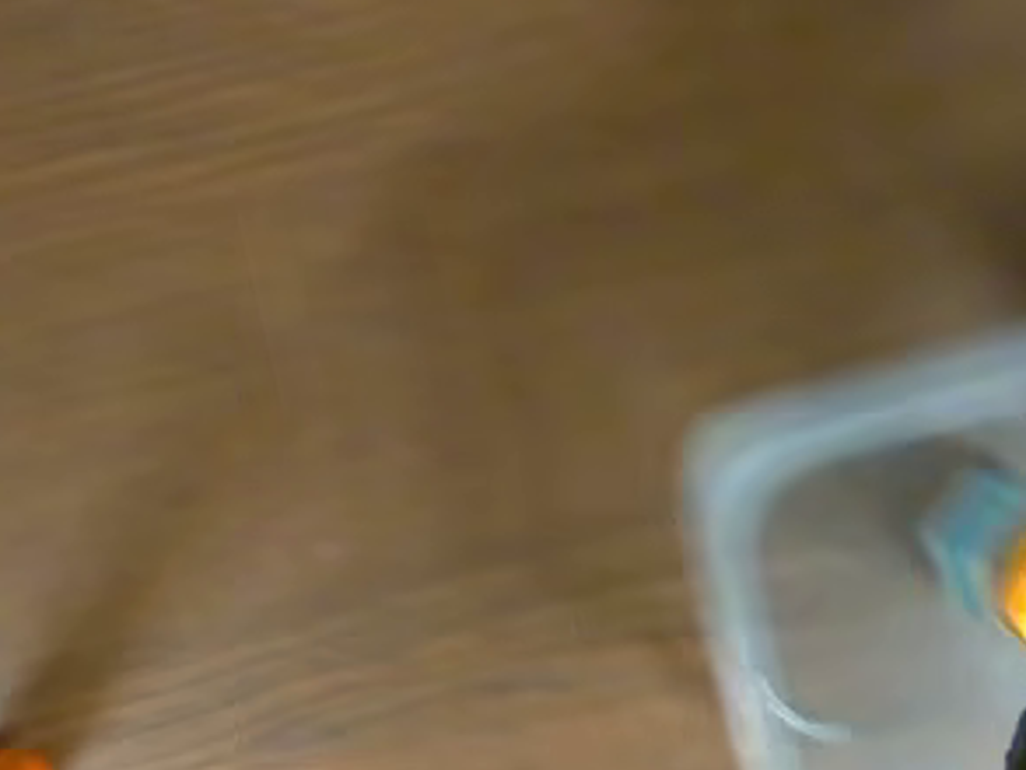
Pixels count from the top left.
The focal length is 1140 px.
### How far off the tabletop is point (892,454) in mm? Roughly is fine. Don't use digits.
zero millimetres

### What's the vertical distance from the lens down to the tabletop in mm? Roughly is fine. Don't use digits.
three hundred forty-three millimetres

